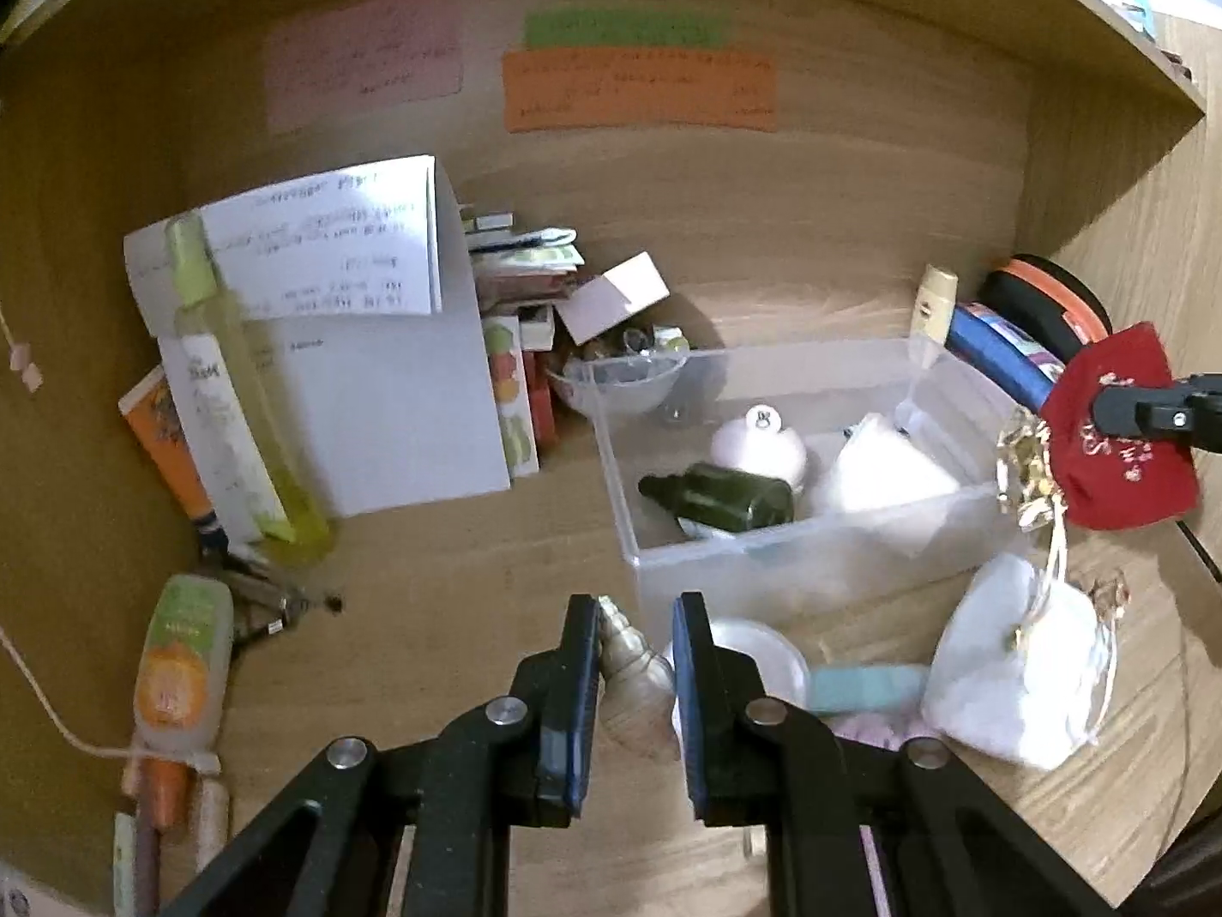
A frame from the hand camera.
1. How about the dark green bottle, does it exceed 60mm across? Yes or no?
no
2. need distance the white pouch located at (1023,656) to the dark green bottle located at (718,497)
175mm
